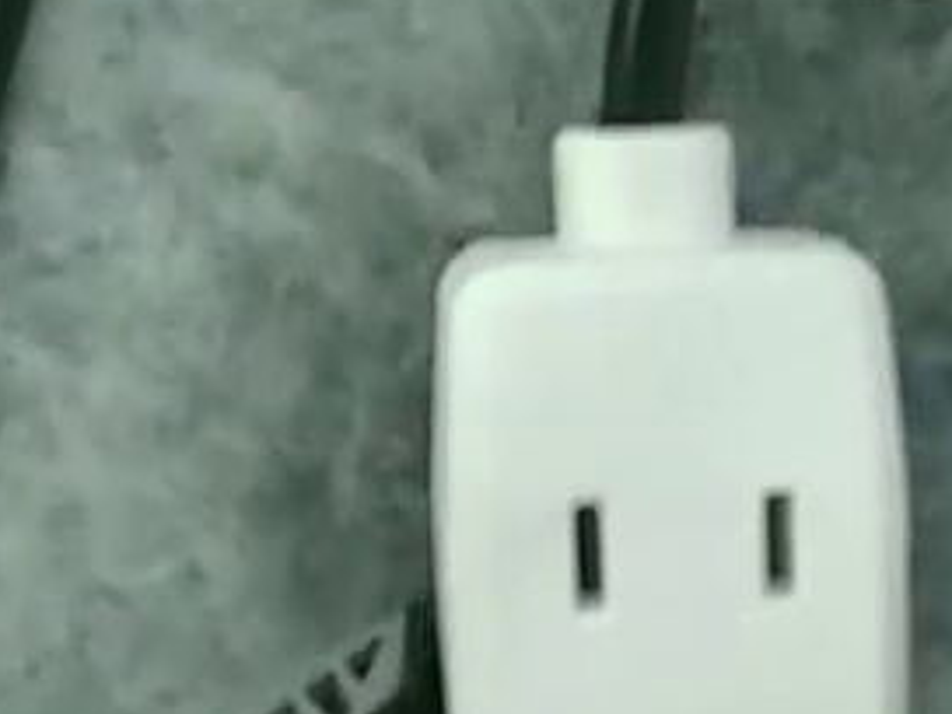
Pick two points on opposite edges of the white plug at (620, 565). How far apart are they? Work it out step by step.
Physical size ≈ 2.9 cm
Edge pixels: (440, 571), (905, 556)
Apparent size = sqrt((905 - 440)^2 + (571 - 556)^2) = 465 px
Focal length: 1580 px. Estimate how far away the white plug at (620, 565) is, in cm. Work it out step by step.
Distance = focal length * physical size / apparent size = 1580 * 2.9 / 465 = 9.9 cm
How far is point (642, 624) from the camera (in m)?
0.098
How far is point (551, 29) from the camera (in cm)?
10.8
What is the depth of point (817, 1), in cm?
11.0
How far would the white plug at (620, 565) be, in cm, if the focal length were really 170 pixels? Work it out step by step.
Distance = focal length * physical size / apparent size = 170 * 2.9 / 465 = 1.1 cm
